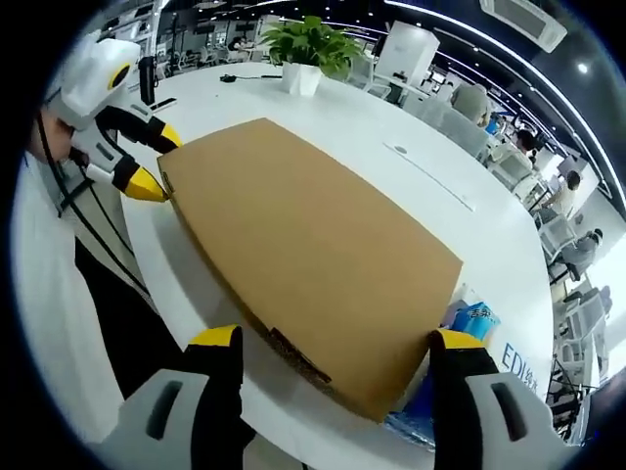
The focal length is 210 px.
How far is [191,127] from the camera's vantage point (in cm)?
35.9

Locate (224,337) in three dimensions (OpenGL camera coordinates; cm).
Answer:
(-5.4, -5.1, -9.0)

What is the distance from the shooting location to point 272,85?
66.7 centimetres

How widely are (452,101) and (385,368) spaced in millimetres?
2874

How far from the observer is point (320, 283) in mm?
114

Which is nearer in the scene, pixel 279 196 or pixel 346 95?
pixel 279 196

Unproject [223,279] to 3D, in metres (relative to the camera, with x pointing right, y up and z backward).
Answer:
(-0.059, -0.023, -0.106)

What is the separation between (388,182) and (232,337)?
371 mm

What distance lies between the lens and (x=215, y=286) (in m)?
0.189

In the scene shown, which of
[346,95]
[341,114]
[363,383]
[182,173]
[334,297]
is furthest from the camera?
[346,95]

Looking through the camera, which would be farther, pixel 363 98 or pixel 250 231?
pixel 363 98

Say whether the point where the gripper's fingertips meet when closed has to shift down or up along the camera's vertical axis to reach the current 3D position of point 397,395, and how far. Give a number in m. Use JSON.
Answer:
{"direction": "down", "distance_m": 0.028}

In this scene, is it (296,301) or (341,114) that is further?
(341,114)

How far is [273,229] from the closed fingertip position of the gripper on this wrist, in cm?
7.7

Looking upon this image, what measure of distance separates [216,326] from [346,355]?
0.139 m

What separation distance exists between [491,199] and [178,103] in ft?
3.702

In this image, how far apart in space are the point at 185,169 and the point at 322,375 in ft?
0.618

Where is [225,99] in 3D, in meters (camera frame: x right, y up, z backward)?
(-0.333, 0.456, -0.498)

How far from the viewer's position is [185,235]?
211mm

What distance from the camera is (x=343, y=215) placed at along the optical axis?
14.8 centimetres

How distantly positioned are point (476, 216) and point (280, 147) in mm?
480

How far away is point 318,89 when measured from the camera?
741mm

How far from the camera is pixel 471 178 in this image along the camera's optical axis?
57.3 cm

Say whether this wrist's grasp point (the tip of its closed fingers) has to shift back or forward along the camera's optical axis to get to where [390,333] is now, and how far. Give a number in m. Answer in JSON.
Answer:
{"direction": "back", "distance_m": 0.023}

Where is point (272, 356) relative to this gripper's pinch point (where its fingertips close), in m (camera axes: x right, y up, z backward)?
(-0.062, -0.053, -0.036)

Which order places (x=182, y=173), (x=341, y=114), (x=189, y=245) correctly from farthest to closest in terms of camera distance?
(x=341, y=114)
(x=189, y=245)
(x=182, y=173)

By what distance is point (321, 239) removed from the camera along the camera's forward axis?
0.132m
